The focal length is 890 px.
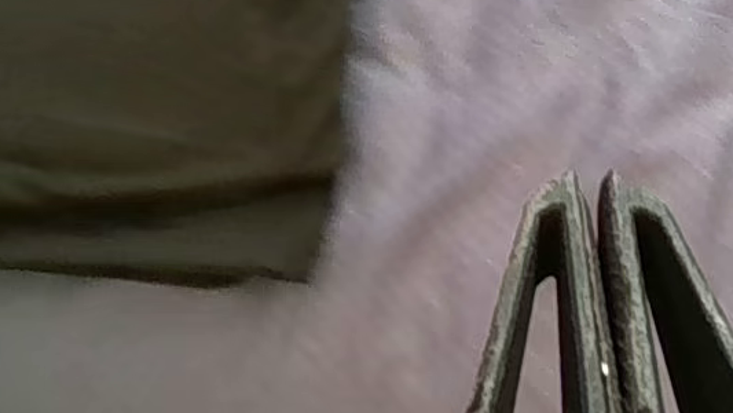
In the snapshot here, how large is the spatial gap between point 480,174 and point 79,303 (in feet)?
0.562

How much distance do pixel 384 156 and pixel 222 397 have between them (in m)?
0.118

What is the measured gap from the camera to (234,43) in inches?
15.85

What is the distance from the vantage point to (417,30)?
0.406m

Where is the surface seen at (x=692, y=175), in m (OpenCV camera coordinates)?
(0.136, -0.013, 0.354)

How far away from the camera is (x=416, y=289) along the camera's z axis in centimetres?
35.8

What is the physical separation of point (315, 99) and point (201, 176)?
57 millimetres

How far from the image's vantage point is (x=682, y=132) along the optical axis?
363 mm

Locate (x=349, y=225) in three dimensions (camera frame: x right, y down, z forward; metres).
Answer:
(-0.006, 0.008, 0.373)

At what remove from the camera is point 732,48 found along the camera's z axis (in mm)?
375

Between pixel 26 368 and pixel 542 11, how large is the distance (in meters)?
0.265

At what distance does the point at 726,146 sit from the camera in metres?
0.357

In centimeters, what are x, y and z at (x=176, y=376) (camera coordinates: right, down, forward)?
(-7.4, 6.7, 36.7)

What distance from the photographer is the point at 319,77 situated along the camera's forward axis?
394mm

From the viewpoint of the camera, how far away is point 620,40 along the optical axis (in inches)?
15.23

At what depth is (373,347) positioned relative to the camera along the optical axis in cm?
35.3

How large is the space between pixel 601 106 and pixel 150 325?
20.8cm

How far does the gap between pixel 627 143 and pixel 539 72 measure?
5.2cm
